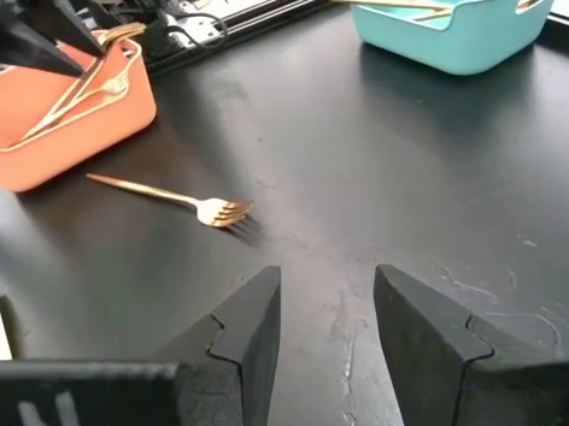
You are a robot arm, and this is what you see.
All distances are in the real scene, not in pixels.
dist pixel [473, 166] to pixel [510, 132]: 2.1 inches
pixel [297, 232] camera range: 11.9 inches
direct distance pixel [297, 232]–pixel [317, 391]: 4.7 inches
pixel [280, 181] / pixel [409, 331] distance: 10.7 inches
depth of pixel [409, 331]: 3.2 inches
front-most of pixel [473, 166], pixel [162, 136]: Pixel [473, 166]
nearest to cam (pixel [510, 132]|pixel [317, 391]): Pixel [317, 391]
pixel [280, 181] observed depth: 13.6 inches
